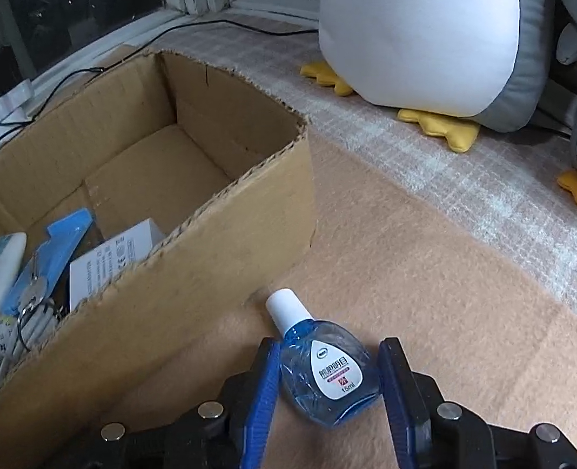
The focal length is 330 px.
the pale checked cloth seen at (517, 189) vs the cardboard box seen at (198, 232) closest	cardboard box
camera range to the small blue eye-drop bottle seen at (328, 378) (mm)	101
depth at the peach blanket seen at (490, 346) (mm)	115
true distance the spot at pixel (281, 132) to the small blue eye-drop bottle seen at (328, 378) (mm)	89
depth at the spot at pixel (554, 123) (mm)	199
